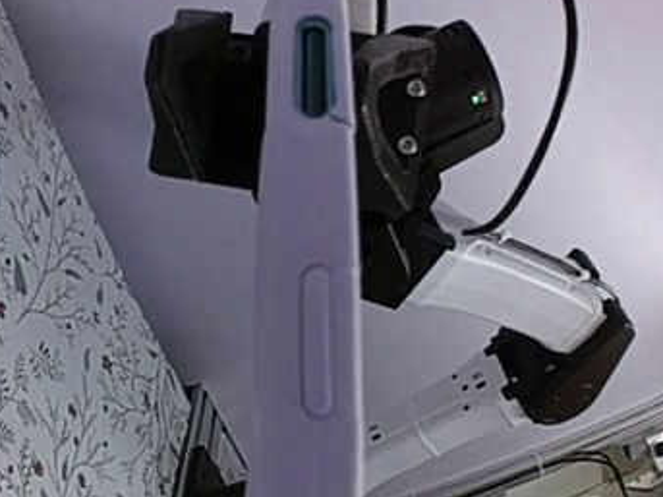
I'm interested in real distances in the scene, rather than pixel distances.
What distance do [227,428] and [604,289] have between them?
1.716ft

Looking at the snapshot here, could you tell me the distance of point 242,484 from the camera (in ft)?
2.061

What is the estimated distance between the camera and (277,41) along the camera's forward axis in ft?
0.299

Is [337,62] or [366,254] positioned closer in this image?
[337,62]

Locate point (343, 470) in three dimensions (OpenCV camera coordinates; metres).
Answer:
(0.001, 0.024, 0.069)

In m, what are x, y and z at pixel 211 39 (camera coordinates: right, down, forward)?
(-0.043, -0.076, 0.230)

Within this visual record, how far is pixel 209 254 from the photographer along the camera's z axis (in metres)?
0.745

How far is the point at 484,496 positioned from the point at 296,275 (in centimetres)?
90.9

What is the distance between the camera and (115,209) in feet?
2.346

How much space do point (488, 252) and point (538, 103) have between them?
38.4 cm

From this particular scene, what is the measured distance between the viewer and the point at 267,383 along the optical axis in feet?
0.235

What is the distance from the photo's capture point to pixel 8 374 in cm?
40.6

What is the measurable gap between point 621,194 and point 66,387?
0.665 m

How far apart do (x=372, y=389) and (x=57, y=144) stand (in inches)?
18.76

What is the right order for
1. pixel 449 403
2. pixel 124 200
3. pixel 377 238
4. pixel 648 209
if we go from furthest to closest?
pixel 648 209, pixel 124 200, pixel 449 403, pixel 377 238

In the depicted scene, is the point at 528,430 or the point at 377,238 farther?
the point at 528,430

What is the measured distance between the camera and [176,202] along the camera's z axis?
72.1 centimetres

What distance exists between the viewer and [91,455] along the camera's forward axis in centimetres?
47.3

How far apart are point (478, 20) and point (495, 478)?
0.609 metres

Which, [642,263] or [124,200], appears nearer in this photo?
[124,200]

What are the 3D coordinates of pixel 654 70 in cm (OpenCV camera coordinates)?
(39.9, -21.8, 72.8)

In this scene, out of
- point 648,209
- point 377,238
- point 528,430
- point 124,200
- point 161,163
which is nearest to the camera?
point 161,163

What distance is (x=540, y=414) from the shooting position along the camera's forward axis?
1.708 feet
